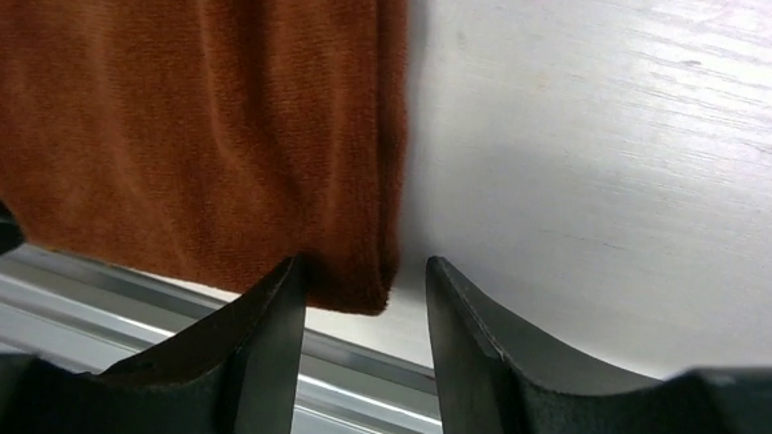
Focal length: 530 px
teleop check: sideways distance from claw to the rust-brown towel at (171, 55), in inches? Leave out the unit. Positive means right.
-1.9
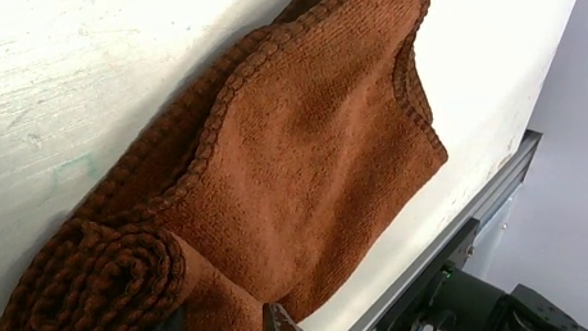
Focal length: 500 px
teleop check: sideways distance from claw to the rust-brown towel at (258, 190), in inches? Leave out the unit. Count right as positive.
0.4
